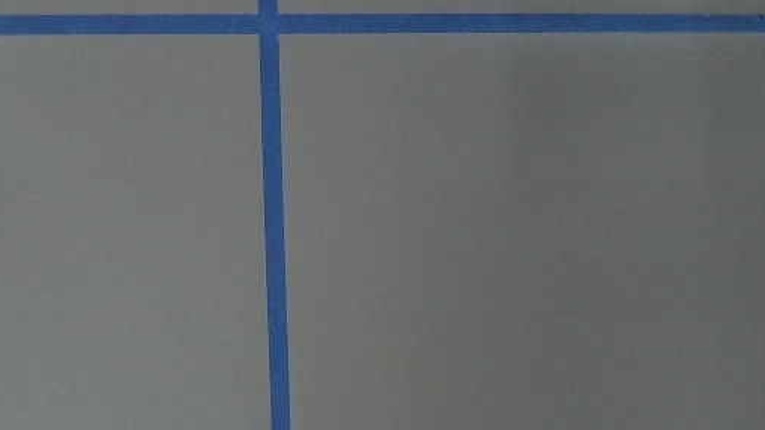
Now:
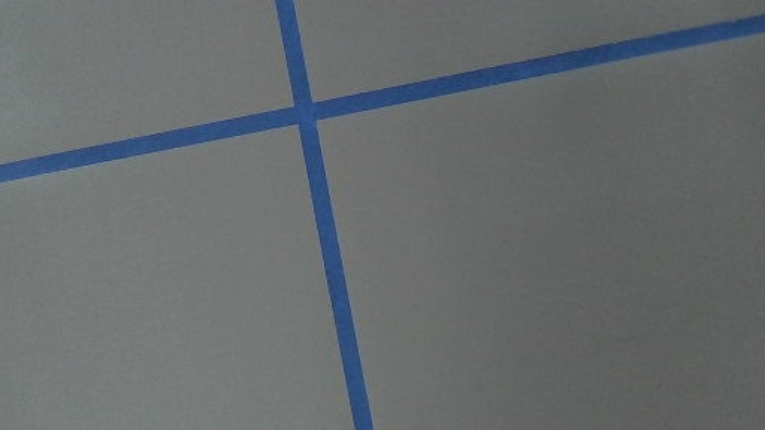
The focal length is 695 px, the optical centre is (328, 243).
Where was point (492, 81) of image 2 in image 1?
[466, 28]
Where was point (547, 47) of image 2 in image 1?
[526, 4]
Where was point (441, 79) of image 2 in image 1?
[415, 16]
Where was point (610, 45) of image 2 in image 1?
[587, 15]
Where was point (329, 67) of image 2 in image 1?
out of view
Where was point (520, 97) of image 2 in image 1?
[491, 50]
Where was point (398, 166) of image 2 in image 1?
[355, 98]
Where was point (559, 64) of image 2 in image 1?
[535, 24]
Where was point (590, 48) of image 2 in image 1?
[568, 14]
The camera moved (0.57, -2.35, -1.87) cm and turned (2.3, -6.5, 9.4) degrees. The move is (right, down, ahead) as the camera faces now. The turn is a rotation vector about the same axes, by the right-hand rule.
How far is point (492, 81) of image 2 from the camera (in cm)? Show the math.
In image 1: (466, 28)
Lens distortion: small
Without the rotation = (466, 28) rotated by (-2.3, 6.5, -9.4) degrees = (512, 27)
Parallax in y = 27 - 81 = -54 px
Pixels from centre = 27 - 243 = -216 px
Depth = (focal length * move down - pixels from centre * move ahead) / parallax = (695 * (-2.35) - (-216) * (-1.87)) / (-54) = (-1633.25 - 403.92) / (-54) = -2037.17 / (-54) = 37.7 cm
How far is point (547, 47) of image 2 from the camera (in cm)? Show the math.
In image 1: (526, 4)
Lens distortion: small
Without the rotation = (526, 4) rotated by (-2.3, 6.5, -9.4) degrees = (569, -9)
Parallax in y = -9 - 47 = -56 px
Pixels from centre = -9 - 243 = -252 px
Depth = (focal length * move down - pixels from centre * move ahead) / parallax = (695 * (-2.35) - (-252) * (-1.87)) / (-56) = (-1633.25 - 471.24) / (-56) = -2104.49 / (-56) = 37.6 cm
